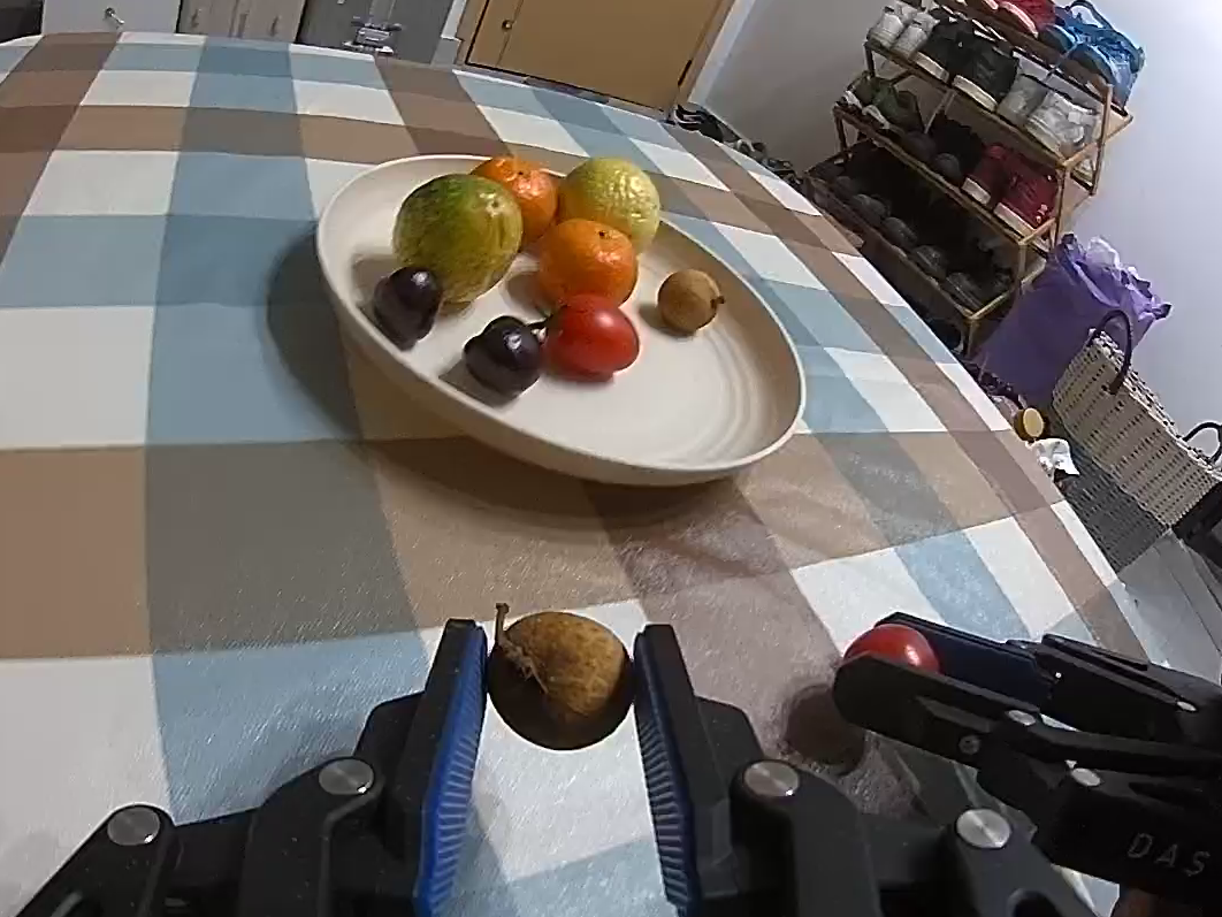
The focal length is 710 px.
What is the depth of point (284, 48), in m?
0.425
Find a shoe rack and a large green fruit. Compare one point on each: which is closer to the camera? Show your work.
Shoe rack: at (1078, 176), depth ≈ 122.0 cm
Large green fruit: at (458, 223), depth ≈ 22.5 cm
Comparison: 22.5 < 122.0
Answer: large green fruit
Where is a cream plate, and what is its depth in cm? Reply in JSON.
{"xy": [713, 399], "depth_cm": 28.1}
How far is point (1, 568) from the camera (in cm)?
13.0
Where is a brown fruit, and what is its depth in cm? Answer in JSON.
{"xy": [560, 685], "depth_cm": 11.3}
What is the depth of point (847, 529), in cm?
26.3
